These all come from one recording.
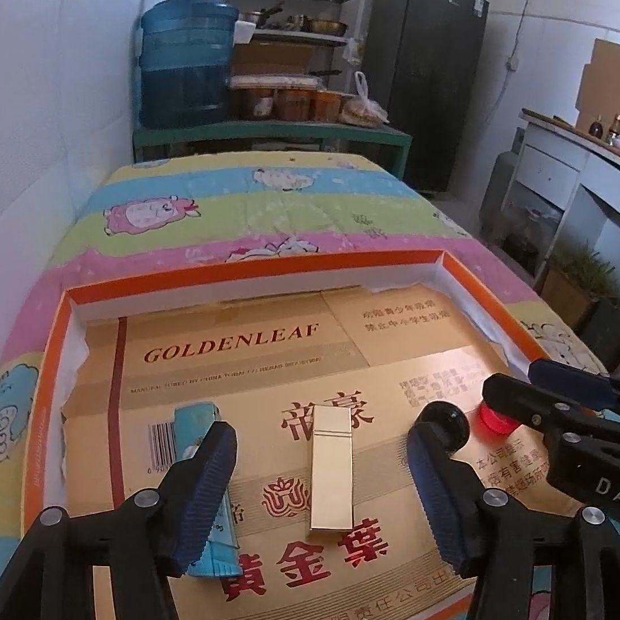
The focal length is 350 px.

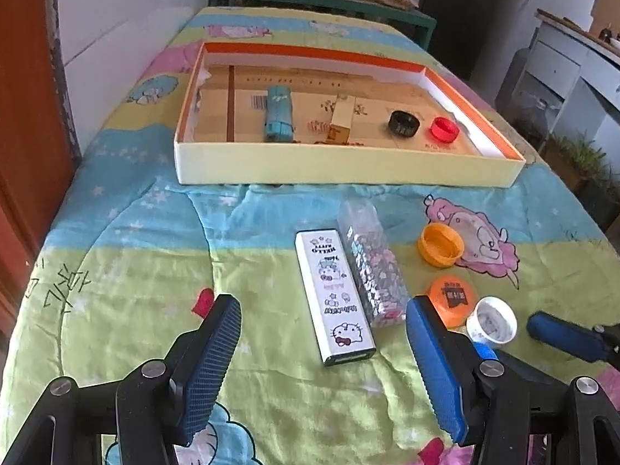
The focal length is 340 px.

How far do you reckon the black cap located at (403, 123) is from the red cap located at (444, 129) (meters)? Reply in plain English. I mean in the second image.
The distance is about 0.061 m.
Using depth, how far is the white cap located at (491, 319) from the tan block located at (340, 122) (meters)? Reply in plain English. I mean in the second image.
About 0.196 m, straight-line.
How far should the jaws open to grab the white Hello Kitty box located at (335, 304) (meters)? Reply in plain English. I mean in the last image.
Around 0.027 m, I'd say.
